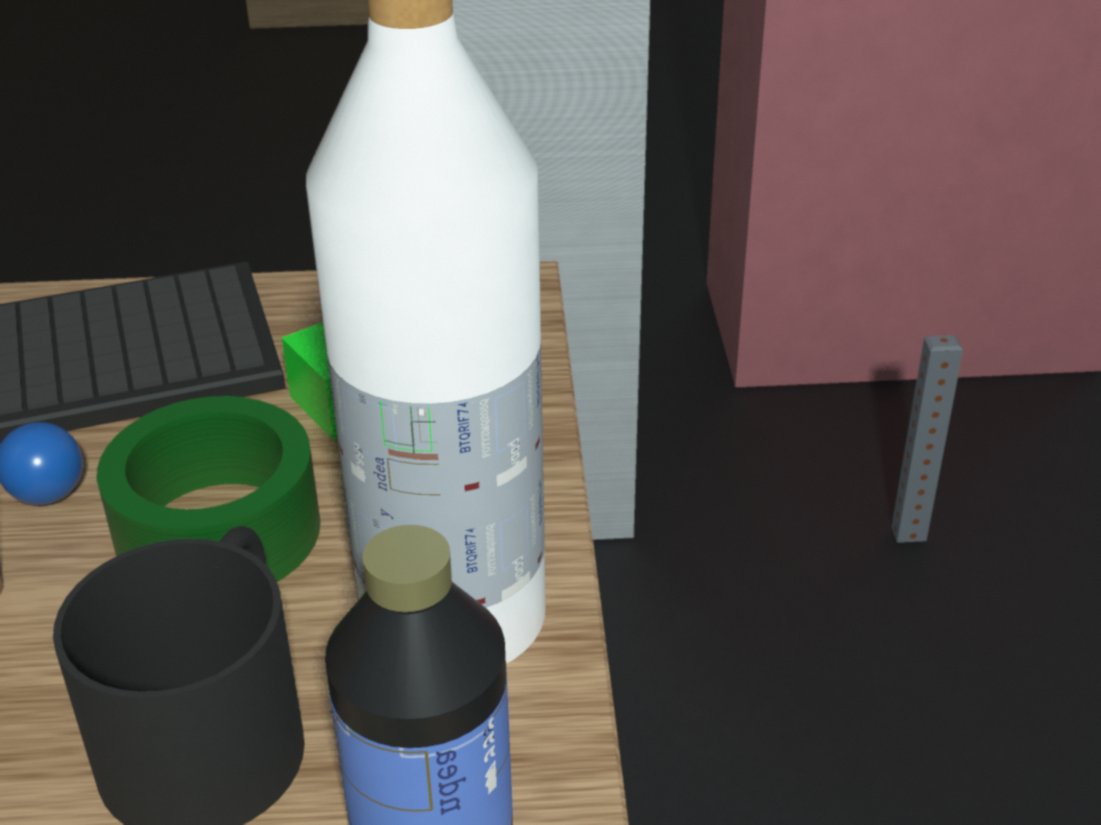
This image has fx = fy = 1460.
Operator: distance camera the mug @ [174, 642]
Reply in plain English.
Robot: Depth: 25.2 in.
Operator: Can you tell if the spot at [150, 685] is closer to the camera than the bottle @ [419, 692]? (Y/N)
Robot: N.
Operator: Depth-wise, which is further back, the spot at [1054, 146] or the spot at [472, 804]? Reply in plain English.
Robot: The spot at [1054, 146] is further.
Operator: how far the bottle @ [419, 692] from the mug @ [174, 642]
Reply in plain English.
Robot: Roughly 7.2 in in a straight line.
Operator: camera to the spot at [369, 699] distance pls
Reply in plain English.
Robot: 19.9 in from the camera.
